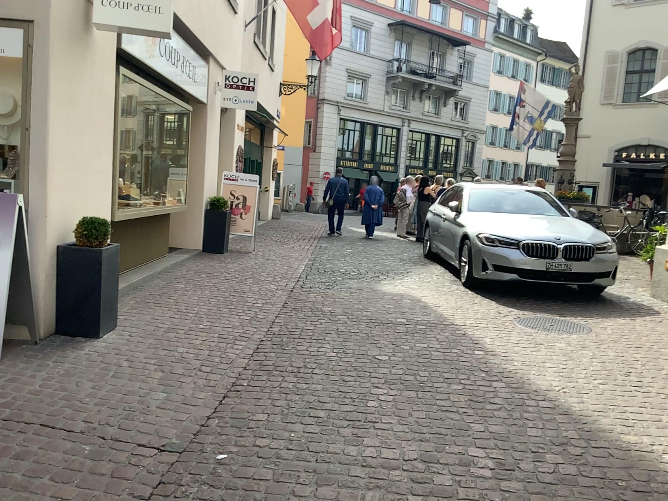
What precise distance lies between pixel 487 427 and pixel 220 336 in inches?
93.4

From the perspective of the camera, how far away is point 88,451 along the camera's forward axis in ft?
9.06

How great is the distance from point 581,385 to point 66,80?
4.23 meters

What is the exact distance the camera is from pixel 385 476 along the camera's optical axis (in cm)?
268

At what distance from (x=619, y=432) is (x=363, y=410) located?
1.41m

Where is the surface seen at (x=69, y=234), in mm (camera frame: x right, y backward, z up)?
(-2039, -4487, 125)

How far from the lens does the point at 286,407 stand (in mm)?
3446

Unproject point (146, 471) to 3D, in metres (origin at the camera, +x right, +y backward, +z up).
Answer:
(-0.85, -2.66, -1.00)

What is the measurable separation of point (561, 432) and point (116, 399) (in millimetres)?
2516

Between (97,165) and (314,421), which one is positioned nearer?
(314,421)

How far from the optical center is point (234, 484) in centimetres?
257

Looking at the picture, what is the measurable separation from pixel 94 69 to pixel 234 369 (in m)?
2.61

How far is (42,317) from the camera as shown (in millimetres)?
4269

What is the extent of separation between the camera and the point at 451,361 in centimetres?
444

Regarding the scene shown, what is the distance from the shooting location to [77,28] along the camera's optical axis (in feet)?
14.1

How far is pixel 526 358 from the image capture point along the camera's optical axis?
179 inches

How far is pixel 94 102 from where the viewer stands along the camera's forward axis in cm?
465

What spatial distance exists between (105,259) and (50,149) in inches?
34.5

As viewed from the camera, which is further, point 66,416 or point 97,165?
point 97,165

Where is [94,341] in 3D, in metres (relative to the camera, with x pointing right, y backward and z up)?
(-1.78, -4.33, -0.68)
